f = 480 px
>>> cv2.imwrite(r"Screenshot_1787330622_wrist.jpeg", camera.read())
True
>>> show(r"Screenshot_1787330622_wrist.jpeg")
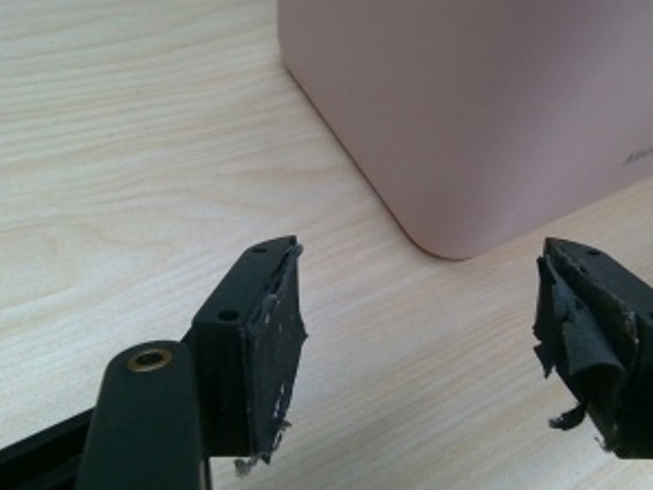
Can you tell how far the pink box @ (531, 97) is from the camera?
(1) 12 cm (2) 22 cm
(1)
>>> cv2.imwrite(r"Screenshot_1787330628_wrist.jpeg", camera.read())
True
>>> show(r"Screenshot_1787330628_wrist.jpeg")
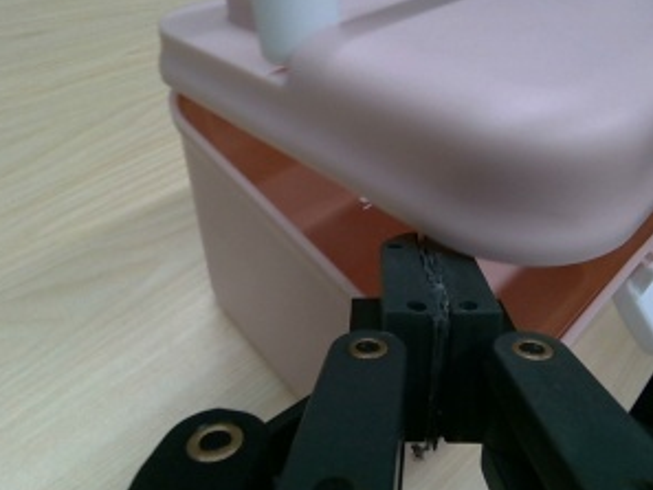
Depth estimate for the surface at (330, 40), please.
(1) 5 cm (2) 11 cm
(2)
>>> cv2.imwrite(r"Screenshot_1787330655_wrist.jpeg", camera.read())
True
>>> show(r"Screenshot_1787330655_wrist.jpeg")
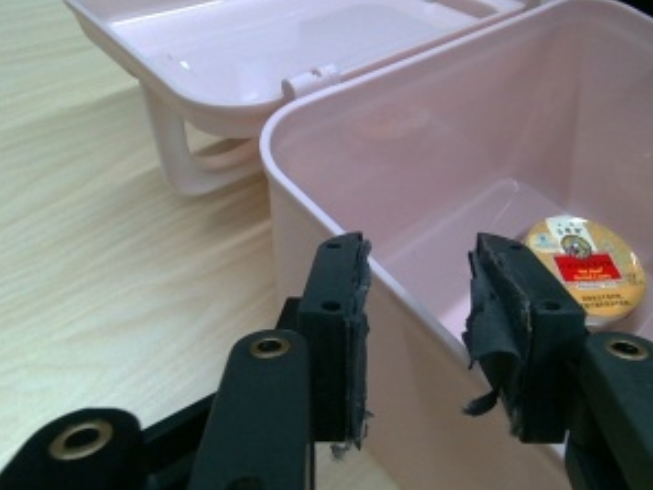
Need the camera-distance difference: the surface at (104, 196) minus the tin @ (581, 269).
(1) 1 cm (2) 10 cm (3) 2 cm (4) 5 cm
(4)
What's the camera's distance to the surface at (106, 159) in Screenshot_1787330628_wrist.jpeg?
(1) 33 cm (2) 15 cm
(1)
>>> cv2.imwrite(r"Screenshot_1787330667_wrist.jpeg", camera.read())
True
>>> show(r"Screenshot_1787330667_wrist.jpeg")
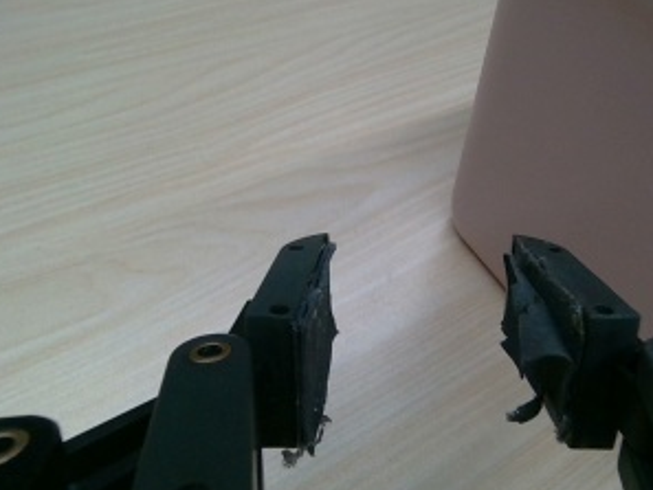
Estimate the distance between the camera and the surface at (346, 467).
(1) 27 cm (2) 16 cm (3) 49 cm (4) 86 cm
(2)
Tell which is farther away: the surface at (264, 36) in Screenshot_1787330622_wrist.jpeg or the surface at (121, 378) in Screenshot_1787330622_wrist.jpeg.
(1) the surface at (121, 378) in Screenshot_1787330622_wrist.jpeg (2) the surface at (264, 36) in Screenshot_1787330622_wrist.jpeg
(2)
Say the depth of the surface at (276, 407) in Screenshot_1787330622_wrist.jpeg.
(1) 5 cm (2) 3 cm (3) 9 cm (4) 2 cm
(3)
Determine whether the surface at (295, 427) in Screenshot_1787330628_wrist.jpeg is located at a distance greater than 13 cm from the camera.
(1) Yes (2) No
(2)
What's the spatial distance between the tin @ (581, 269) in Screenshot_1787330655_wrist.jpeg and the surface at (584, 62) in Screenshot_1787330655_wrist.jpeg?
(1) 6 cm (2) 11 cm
(2)
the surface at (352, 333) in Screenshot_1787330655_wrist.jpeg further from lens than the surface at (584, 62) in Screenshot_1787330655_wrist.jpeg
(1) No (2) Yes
(1)
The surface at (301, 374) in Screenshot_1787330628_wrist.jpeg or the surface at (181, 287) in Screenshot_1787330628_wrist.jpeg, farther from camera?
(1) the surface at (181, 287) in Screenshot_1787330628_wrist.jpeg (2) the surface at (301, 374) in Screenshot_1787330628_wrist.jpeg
(1)
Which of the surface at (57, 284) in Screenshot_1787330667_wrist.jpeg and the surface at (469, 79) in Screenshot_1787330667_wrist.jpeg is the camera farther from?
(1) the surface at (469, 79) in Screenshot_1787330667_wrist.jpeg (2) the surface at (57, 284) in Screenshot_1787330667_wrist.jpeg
(1)
